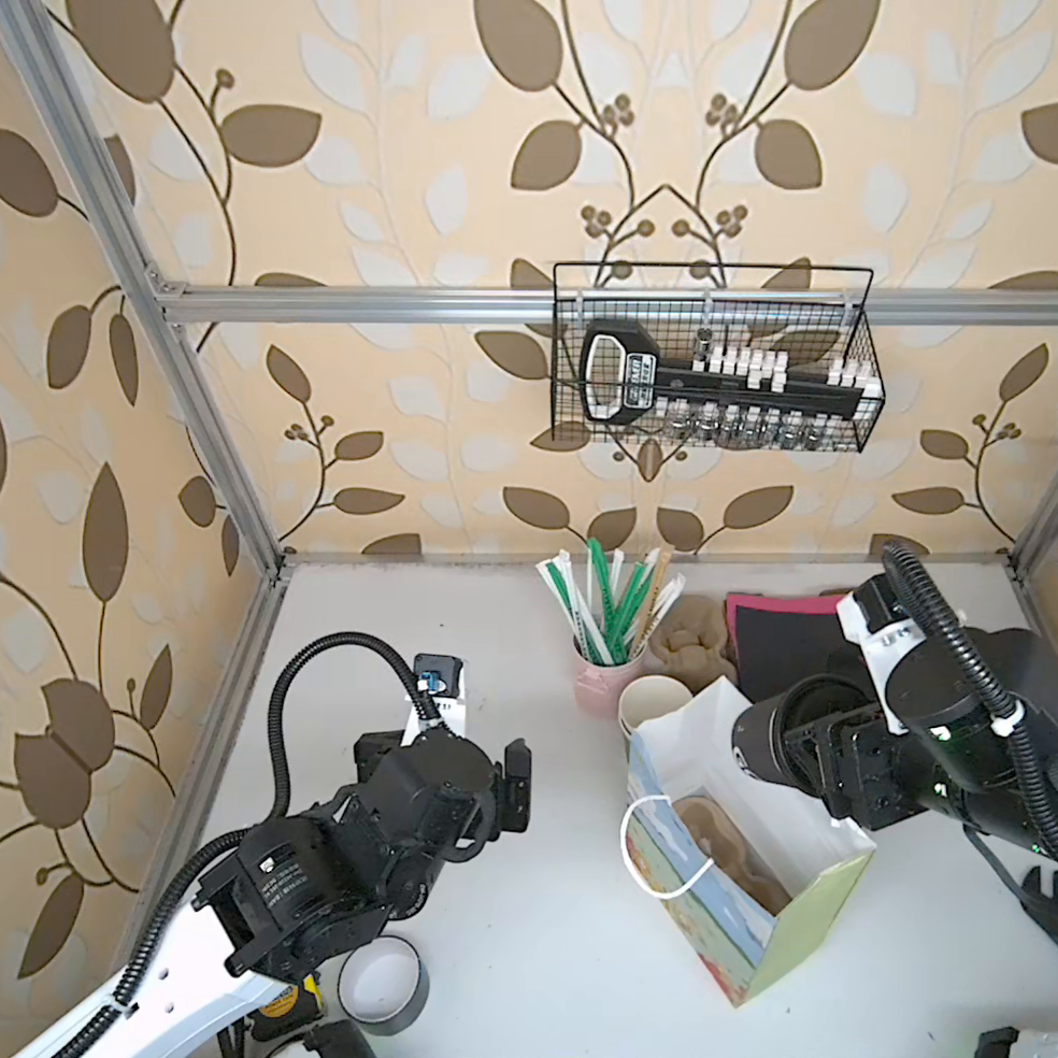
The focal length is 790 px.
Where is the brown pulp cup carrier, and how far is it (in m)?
(719, 837), 0.906 m
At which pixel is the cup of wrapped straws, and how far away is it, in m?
(609, 606), 0.991 m
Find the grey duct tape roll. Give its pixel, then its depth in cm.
(383, 984), 84.1 cm
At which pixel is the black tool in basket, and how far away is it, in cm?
(622, 375), 85.7 cm
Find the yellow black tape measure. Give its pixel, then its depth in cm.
(287, 1010), 79.5 cm
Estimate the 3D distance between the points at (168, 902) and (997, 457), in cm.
111.2
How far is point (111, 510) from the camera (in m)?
0.890
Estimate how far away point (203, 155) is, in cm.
83.3
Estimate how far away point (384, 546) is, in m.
1.267
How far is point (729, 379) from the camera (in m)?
0.839
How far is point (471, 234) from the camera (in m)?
0.890
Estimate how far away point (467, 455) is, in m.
1.110
